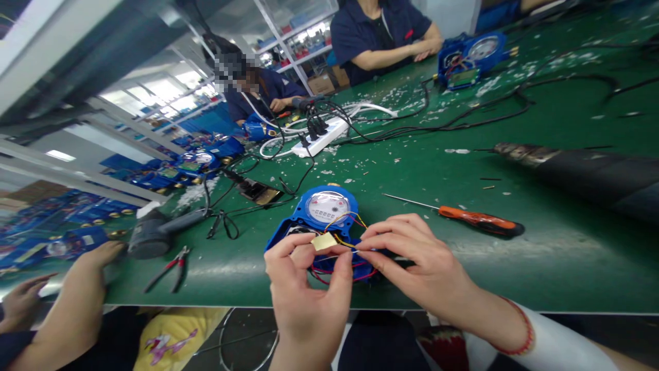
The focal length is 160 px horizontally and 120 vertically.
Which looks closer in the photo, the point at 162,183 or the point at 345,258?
the point at 345,258

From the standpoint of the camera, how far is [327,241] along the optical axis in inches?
5.81

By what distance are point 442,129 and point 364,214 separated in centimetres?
32.4

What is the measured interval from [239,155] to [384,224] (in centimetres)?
84.9

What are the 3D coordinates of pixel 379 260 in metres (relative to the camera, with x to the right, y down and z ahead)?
(0.045, 0.093, 0.157)

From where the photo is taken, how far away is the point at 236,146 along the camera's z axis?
29.26 inches

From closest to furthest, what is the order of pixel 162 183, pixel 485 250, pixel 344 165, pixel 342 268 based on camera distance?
1. pixel 342 268
2. pixel 485 250
3. pixel 344 165
4. pixel 162 183

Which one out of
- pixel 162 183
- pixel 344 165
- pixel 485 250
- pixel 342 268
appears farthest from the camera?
pixel 162 183

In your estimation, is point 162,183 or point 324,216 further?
point 162,183

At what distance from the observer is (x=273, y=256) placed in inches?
4.88

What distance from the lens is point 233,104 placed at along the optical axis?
1.03 m

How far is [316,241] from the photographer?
0.15 metres

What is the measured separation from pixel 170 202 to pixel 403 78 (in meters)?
1.26

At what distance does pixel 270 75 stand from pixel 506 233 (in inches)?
52.49

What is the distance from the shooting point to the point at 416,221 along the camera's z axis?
0.565ft

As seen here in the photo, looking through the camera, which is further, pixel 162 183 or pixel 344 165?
pixel 162 183

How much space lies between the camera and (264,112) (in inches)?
41.99

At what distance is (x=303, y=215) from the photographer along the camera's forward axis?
216 mm

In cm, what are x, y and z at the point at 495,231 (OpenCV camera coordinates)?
(19.4, 7.0, 19.7)

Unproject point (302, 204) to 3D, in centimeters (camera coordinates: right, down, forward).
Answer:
(-4.1, 3.0, 22.2)

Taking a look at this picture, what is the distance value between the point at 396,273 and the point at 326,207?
0.13m

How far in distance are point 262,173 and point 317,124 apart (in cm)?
28.1

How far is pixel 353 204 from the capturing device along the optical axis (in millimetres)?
233
